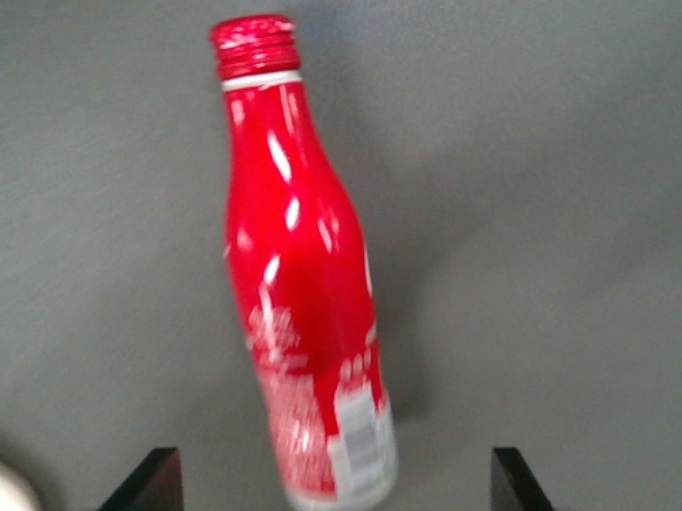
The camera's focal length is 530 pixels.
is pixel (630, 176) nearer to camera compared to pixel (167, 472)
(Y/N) N
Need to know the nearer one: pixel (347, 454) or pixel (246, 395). Pixel (347, 454)
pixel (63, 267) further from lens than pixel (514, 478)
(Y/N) Y
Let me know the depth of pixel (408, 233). 217 mm
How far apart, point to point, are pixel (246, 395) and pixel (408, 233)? 102 mm
